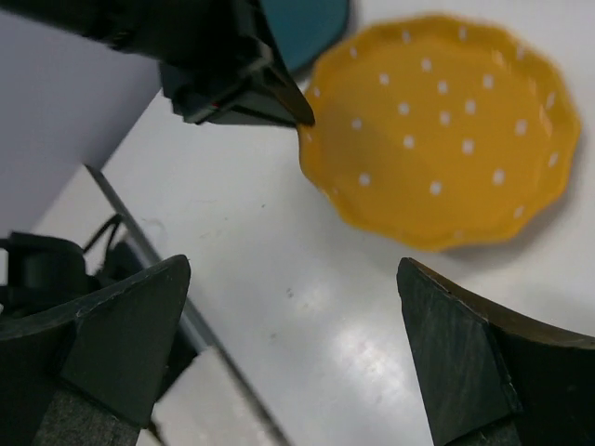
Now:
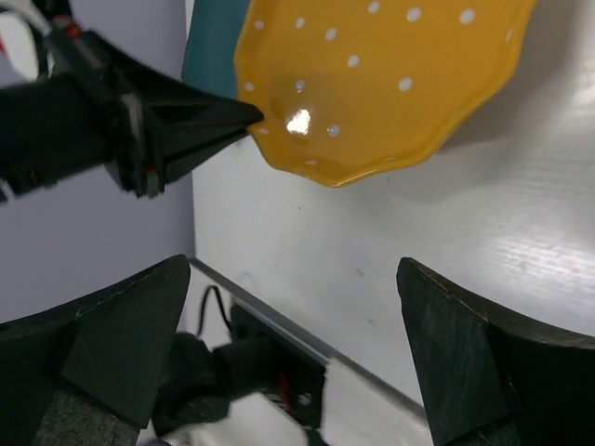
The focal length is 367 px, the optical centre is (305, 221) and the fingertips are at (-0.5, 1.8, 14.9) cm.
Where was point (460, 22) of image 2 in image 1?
[493, 179]
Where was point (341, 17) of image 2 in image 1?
[417, 102]
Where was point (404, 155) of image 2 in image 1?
[412, 238]
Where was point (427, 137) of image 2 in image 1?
[434, 237]
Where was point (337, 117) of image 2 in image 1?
[371, 171]
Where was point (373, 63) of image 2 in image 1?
[422, 156]
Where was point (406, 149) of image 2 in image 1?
[415, 235]
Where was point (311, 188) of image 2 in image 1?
[287, 195]
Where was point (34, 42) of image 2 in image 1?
out of view
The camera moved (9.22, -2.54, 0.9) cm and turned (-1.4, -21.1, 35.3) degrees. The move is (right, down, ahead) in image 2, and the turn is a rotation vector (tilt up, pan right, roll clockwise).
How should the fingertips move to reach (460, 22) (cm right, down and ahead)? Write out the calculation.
In image 1: (493, 179)
Lens distortion: small
Without the rotation = (493, 179) rotated by (1.4, 21.1, -35.3) degrees = (616, -23)
Shift in x = 616 - 460 = 156 px
Pixels from centre = 616 - 305 = 311 px
Depth = (focal length * move right - pixels from centre * move ahead) / shift = (367 * 9.22 - 311 * 0.9) / 156 = (3383.74 - 279.9) / 156 = 3103.84 / 156 = 19.9 cm
Right of the camera ~ 8.6 cm
Down from the camera ~ -10.9 cm
From the fingertips = (right, down, depth) - fingertips = (8.6, -10.9, 19.9) - (-0.5, 1.8, 14.9) = (9.1, -12.7, 5.0) cm
Would closing now pinch that exact spot? no
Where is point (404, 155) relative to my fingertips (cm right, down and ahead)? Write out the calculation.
In image 1: (412, 238)
Lens distortion: small
Without the rotation = (412, 238) rotated by (1.4, 21.1, -35.3) degrees = (560, 108)
Shift in x = 560 - 404 = 156 px
Pixels from centre = 560 - 305 = 255 px
Depth = (focal length * move right - pixels from centre * move ahead) / shift = (367 * 9.22 - 255 * 0.9) / 156 = (3383.74 - 229.5) / 156 = 3154.24 / 156 = 20.2 cm
Right of the camera = (x - centre x) * depth / focal length = (404 - 305) * 20.2 / 367 = 5.4 cm
Down from the camera = (y - centre y) * depth / focal length = (155 - 221) * 20.2 / 367 = -3.6 cm
From the fingertips = (right, down, depth) - fingertips = (5.4, -3.6, 20.2) - (-0.5, 1.8, 14.9) = (5.9, -5.4, 5.3) cm
Would closing now pinch that exact spot? no
